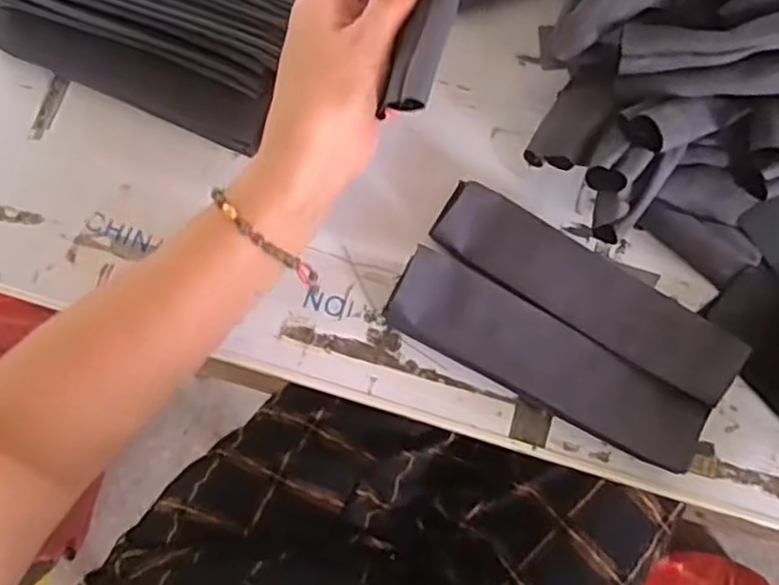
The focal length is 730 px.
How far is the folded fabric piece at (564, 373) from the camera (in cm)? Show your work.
Opposite edges: (399, 280), (697, 439)
Physical span ≈ 19.4 cm
Span in the image = sqrt((697 - 399)^2 + (439 - 280)^2) = 338 px
Depth = focal length * physical span / span in the image = 730 * 19.4 / 338 = 41.9 cm
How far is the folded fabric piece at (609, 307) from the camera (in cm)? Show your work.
Opposite edges: (446, 205), (734, 380)
Physical span ≈ 19.7 cm
Span in the image = sqrt((734 - 446)^2 + (380 - 205)^2) = 337 px
Depth = focal length * physical span / span in the image = 730 * 19.7 / 337 = 42.7 cm
